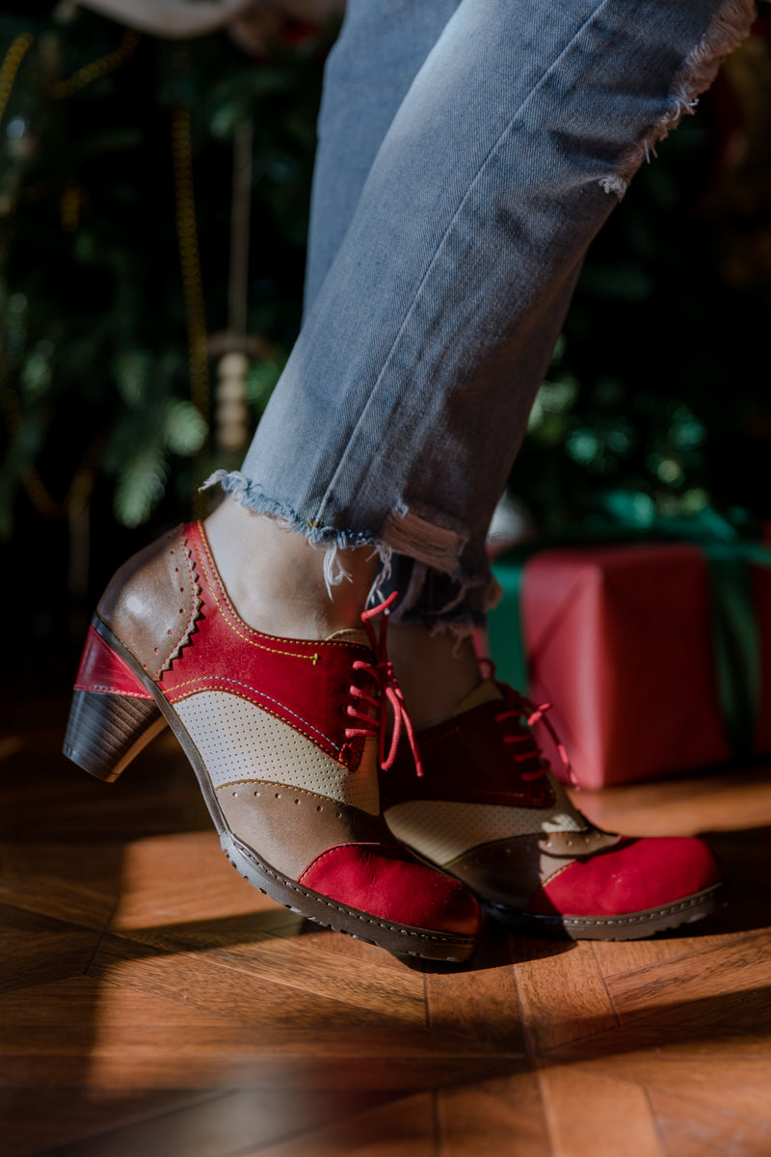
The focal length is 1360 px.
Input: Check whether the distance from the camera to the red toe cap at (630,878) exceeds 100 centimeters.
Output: No.
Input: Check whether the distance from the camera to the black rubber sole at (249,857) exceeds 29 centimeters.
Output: Yes.
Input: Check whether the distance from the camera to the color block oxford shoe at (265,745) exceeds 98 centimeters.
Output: No.
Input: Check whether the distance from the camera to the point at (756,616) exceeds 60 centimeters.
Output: Yes.
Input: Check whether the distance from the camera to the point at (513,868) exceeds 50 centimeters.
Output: Yes.
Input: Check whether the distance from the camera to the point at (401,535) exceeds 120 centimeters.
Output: No.
